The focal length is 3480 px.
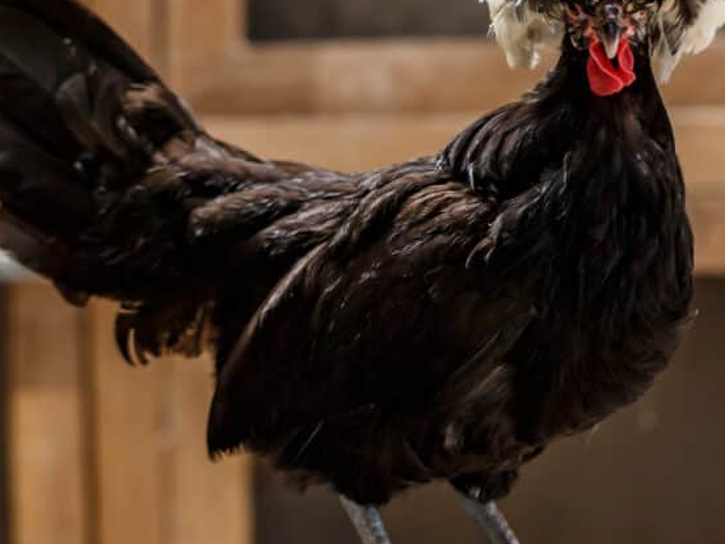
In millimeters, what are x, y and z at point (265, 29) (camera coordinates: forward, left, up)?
(4510, 126, 314)

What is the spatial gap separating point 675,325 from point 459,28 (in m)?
2.05

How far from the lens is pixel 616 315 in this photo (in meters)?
2.40

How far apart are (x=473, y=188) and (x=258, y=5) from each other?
2031 mm

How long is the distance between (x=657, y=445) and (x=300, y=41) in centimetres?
70

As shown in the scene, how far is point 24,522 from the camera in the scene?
447 centimetres

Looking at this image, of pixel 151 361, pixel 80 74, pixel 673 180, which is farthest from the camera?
pixel 151 361

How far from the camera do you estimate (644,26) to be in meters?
2.40

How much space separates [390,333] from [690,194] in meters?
1.90

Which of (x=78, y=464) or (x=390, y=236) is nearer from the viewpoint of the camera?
(x=390, y=236)

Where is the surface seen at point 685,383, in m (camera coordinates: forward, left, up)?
(4.51, -0.42, -0.14)

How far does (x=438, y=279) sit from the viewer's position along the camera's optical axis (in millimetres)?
2459

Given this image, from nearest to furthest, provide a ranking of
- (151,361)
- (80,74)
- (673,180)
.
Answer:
1. (673,180)
2. (80,74)
3. (151,361)

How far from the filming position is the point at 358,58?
14.5 feet

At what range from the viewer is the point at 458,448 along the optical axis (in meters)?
2.50

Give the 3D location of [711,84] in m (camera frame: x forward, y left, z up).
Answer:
(4.35, -0.44, 0.23)

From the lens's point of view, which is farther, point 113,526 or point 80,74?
point 113,526

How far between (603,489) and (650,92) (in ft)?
6.93

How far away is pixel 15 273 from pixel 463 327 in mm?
2020

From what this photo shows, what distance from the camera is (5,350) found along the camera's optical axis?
4.59m

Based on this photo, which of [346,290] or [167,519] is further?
[167,519]

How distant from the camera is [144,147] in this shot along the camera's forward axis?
295 centimetres

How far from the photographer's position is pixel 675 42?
2.46 metres
